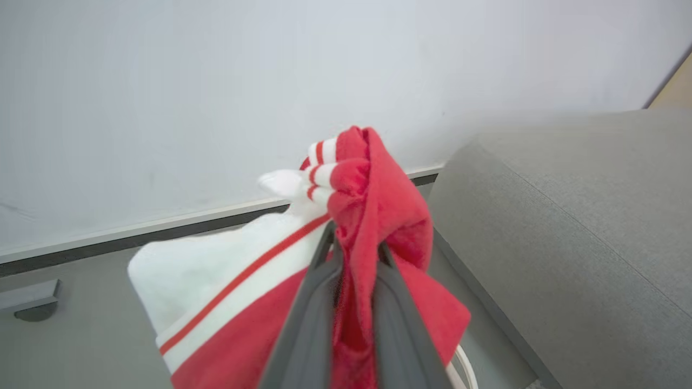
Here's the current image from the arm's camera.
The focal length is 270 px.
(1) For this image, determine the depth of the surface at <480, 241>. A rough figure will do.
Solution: 52 cm
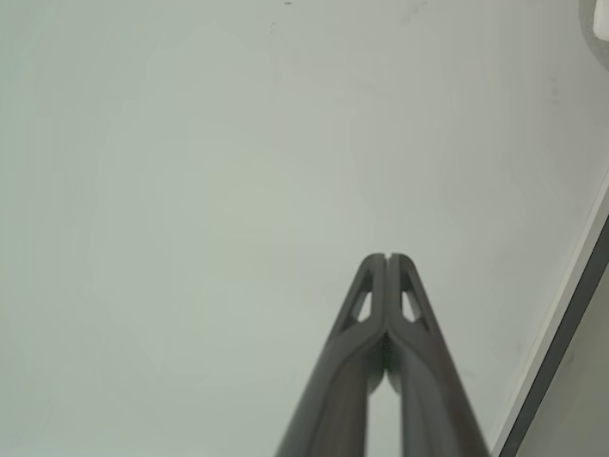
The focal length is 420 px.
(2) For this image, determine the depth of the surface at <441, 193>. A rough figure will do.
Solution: 63 cm
